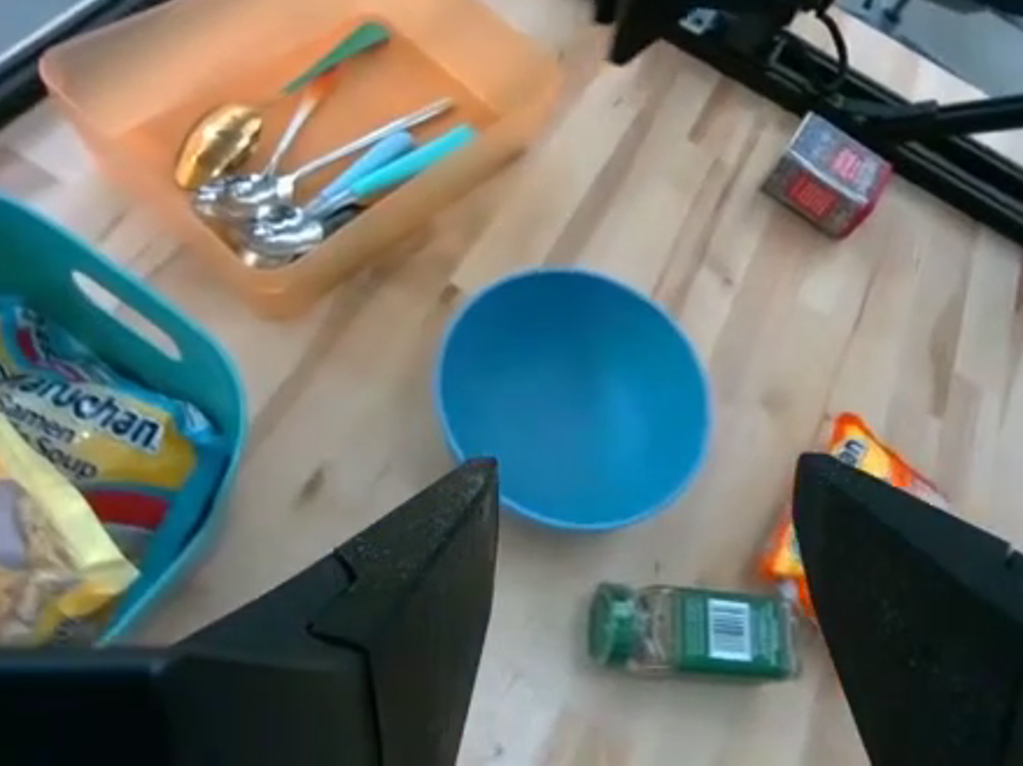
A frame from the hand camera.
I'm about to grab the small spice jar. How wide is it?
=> 4 cm
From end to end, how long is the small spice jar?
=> 11 cm
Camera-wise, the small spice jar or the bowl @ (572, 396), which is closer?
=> the small spice jar
